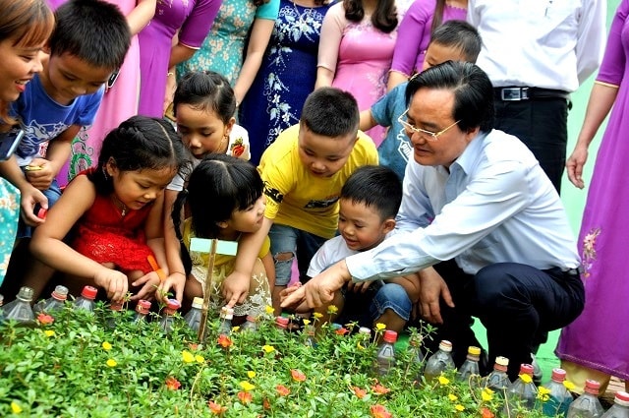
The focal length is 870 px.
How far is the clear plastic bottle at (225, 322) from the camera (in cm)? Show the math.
Edge pixels: (227, 305), (223, 334)
True span ≈ 9.9 cm
Span in the image = √((227 − 223)² + (334 − 305)²) = 29 px
Distance = focal length × true span / span in the image = 870 × 9.9 / 29 = 297.0 cm
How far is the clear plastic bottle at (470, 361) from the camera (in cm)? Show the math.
Edge pixels: (470, 346), (468, 381)
True span ≈ 12.6 cm
Span in the image = √((470 − 468)² + (381 − 346)²) = 35 px
Distance = focal length × true span / span in the image = 870 × 12.6 / 35 = 313.2 cm
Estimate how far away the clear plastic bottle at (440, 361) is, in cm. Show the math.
Edge pixels: (452, 343), (426, 380)
True span ≈ 16.2 cm
Span in the image = √((452 − 426)² + (380 − 343)²) = 45 px
Distance = focal length × true span / span in the image = 870 × 16.2 / 45 = 313.2 cm
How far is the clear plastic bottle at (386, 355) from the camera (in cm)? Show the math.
Edge pixels: (389, 329), (383, 375)
True span ≈ 16.0 cm
Span in the image = √((389 − 383)² + (375 − 329)²) = 46 px
Distance = focal length × true span / span in the image = 870 × 16.0 / 46 = 302.6 cm
